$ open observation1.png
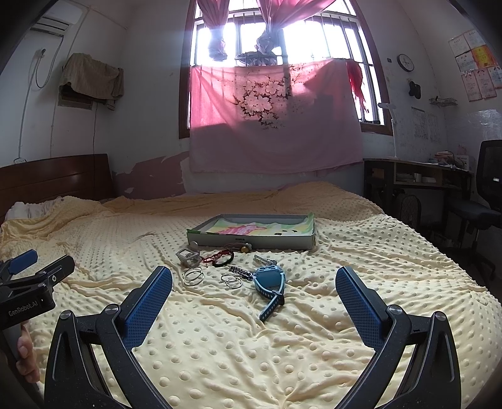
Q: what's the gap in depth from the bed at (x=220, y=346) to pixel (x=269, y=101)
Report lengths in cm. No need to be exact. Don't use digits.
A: one hundred ten centimetres
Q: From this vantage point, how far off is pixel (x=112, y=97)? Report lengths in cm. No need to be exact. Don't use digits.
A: one hundred twenty-nine centimetres
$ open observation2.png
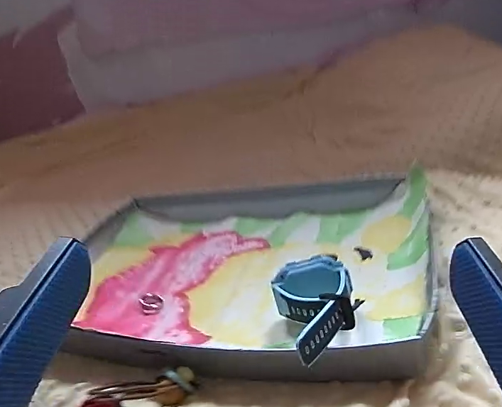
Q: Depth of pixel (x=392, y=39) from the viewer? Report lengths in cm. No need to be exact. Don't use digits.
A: ninety-four centimetres
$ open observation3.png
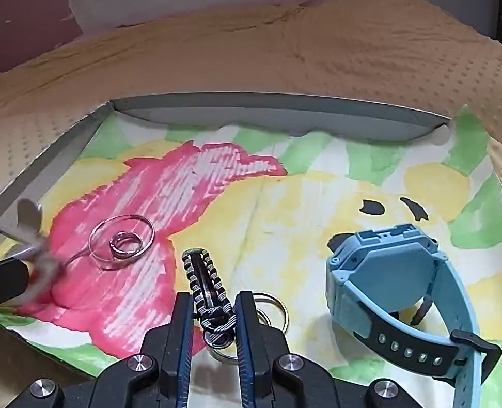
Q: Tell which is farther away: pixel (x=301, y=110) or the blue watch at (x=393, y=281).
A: pixel (x=301, y=110)
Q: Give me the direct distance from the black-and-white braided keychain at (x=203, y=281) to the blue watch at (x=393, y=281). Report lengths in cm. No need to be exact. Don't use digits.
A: eight centimetres
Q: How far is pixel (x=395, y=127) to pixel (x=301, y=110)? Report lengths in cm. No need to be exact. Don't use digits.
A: nine centimetres
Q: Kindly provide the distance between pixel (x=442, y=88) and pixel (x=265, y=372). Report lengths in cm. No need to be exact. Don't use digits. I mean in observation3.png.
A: forty-two centimetres
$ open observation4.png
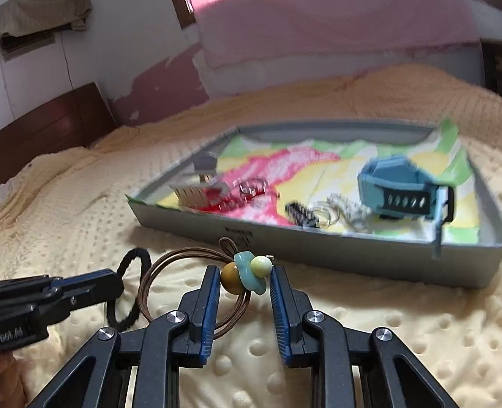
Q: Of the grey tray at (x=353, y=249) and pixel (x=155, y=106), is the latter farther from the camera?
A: yep
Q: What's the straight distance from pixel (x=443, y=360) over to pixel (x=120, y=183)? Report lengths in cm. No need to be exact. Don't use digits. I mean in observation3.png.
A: twenty-four centimetres
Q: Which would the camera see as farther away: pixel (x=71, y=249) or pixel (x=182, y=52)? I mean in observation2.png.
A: pixel (x=182, y=52)
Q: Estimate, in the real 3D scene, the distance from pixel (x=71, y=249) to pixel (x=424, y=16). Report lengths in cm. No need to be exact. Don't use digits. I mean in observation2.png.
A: one hundred fifteen centimetres
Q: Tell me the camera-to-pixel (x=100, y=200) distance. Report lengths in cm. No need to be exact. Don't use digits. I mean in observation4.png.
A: thirty-seven centimetres
